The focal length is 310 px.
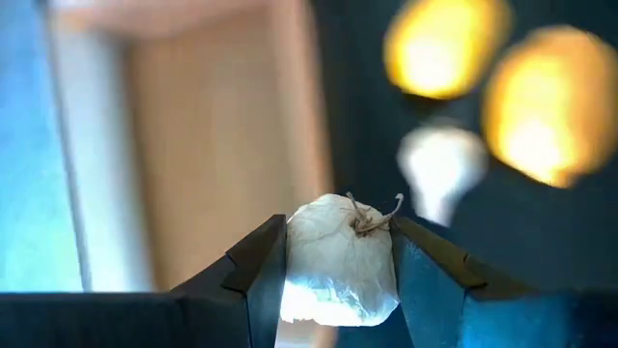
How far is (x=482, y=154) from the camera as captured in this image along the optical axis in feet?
0.67

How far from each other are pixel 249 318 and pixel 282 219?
40mm

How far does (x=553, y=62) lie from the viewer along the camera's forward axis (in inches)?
6.11

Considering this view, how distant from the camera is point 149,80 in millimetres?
278

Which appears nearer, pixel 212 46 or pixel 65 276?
pixel 212 46

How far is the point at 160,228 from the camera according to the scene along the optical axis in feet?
0.94

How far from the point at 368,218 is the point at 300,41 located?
0.17 meters

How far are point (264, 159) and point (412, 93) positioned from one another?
12.2 cm

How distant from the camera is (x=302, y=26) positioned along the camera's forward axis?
23.2cm

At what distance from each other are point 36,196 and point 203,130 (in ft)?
0.81

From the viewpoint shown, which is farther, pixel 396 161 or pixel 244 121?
pixel 244 121

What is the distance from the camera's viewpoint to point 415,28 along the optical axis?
180 millimetres

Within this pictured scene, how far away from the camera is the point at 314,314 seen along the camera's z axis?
9.6cm

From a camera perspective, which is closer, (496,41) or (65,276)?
(496,41)

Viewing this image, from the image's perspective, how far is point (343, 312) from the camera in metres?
0.09

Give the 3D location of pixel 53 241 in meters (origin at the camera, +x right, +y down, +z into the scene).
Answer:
(-0.293, 0.074, 0.352)

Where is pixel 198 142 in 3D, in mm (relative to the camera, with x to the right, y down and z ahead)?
(-97, -29, 269)

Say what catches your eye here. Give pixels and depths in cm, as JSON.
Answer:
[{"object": "white garlic bulb", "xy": [337, 256], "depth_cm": 9.5}]
